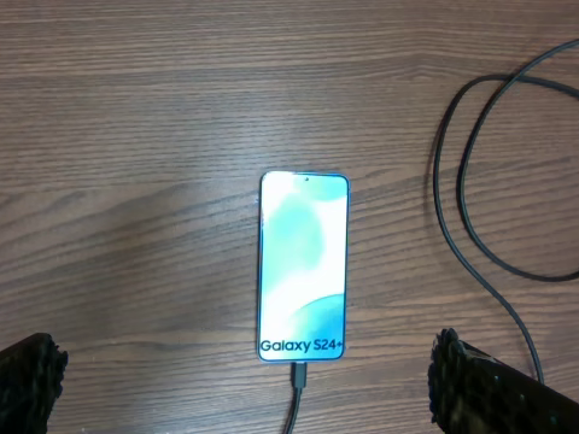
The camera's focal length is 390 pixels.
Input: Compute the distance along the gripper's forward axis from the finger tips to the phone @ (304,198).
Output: ~23.2cm.
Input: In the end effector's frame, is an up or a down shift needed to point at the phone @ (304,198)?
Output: Down.
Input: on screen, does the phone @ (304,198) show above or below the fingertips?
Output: Above.
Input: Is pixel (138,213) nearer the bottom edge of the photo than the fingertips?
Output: No.
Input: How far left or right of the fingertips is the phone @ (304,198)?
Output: Right: 4.5cm.
